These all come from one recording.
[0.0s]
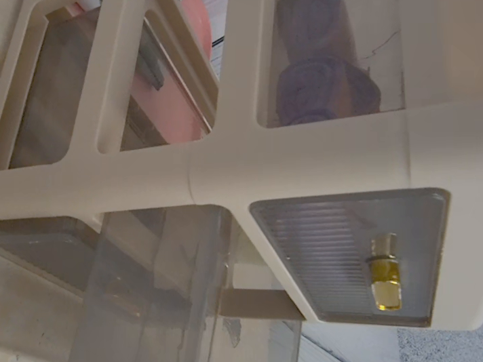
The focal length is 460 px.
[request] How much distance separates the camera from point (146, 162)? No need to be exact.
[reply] The photo places point (146, 162) at a depth of 0.19 m.
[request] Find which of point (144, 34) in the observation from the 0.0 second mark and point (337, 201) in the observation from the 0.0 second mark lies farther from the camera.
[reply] For point (144, 34) in the observation from the 0.0 second mark versus point (337, 201) in the observation from the 0.0 second mark, the deeper object is point (144, 34) in the observation from the 0.0 second mark.
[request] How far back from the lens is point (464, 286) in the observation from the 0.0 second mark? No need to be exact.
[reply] The distance from the camera to point (464, 286) in the observation from the 0.0 second mark is 0.24 m.
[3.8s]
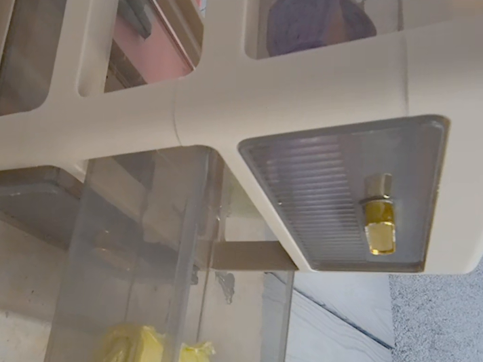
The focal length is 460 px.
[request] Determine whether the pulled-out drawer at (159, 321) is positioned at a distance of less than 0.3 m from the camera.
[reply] Yes
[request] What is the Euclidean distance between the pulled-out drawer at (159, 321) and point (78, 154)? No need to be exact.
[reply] The distance separating the pulled-out drawer at (159, 321) and point (78, 154) is roughly 0.08 m.
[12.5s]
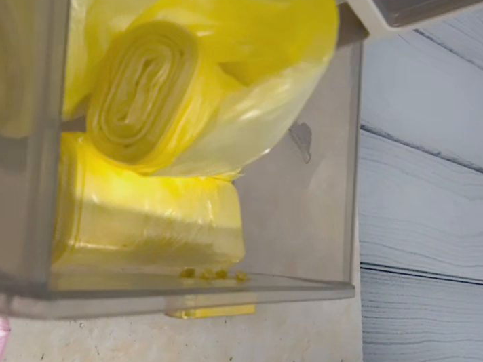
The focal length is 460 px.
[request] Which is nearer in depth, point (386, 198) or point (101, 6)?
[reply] Between point (101, 6) and point (386, 198), the nearer to the camera turns out to be point (101, 6).
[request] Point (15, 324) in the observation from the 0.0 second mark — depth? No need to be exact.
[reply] The z-distance from the camera to point (15, 324) in the observation from the 0.0 second mark is 0.26 m.
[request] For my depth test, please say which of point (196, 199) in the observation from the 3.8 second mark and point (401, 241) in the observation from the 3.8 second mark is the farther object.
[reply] Between point (196, 199) in the observation from the 3.8 second mark and point (401, 241) in the observation from the 3.8 second mark, the greater distance from the camera belongs to point (401, 241) in the observation from the 3.8 second mark.
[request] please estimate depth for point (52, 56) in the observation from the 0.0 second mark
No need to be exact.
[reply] Looking through the camera, point (52, 56) in the observation from the 0.0 second mark is about 0.26 m away.
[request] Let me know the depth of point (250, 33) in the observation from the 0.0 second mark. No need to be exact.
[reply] The distance between the camera and point (250, 33) in the observation from the 0.0 second mark comes out to 0.20 m.
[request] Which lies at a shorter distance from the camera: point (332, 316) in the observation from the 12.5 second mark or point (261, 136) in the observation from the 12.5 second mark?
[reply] In the depth comparison of point (332, 316) in the observation from the 12.5 second mark and point (261, 136) in the observation from the 12.5 second mark, the closer one is point (261, 136) in the observation from the 12.5 second mark.
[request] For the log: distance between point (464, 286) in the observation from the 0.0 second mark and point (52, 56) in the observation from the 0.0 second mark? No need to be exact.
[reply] As the crow flies, point (464, 286) in the observation from the 0.0 second mark to point (52, 56) in the observation from the 0.0 second mark is 0.24 m.
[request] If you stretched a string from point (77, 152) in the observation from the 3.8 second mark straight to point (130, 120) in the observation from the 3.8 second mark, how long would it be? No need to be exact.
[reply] The Euclidean distance from point (77, 152) in the observation from the 3.8 second mark to point (130, 120) in the observation from the 3.8 second mark measures 0.03 m.
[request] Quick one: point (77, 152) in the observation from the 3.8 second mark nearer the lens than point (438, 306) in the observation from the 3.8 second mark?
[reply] Yes
